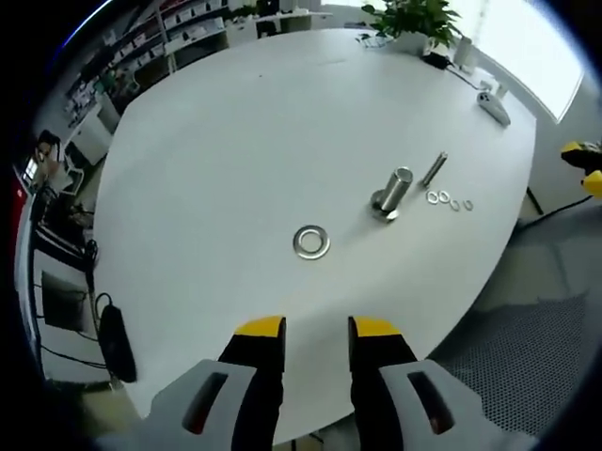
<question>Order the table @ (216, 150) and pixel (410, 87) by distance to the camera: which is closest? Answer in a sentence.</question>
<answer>In this photo, of the table @ (216, 150) and pixel (410, 87), the one closer to the camera is the table @ (216, 150).</answer>
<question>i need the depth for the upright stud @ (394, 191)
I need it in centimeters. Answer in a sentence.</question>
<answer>The distance from the camera to the upright stud @ (394, 191) is 16.8 cm.</answer>
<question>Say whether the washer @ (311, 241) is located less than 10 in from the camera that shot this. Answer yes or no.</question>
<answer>yes</answer>
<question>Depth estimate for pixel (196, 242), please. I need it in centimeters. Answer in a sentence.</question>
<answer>The estimated depth of pixel (196, 242) from the camera is 20.4 cm.</answer>
